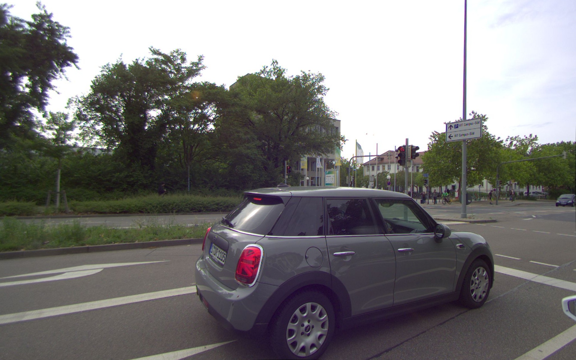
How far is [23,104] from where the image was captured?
119 feet

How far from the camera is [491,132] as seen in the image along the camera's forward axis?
39906 mm

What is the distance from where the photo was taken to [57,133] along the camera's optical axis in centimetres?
1429

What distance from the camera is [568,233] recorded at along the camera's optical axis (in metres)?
9.81

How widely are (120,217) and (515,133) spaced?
60305 mm

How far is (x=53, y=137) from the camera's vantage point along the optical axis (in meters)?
14.4

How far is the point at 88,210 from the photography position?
15.2 m

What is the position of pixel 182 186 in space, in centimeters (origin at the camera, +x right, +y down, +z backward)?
(-879, 34, -2414)

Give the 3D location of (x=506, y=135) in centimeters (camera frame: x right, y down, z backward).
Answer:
(3742, -772, -5099)

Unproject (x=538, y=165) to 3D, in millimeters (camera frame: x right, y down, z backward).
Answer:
(50288, -3254, -59847)

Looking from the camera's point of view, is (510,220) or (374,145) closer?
(510,220)

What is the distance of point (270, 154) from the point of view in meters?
35.4

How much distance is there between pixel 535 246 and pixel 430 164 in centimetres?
4055

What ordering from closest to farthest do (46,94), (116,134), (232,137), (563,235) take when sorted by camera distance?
(563,235), (46,94), (116,134), (232,137)

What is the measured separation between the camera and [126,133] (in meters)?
24.9

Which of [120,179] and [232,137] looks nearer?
[120,179]

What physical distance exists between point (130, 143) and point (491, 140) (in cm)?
4345

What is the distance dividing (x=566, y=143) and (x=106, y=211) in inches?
4001

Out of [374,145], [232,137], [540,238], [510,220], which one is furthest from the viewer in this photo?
[374,145]

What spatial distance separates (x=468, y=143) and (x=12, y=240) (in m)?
47.7

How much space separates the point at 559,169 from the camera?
55874 mm

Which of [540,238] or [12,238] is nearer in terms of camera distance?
[12,238]

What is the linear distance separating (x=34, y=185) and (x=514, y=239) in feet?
84.3
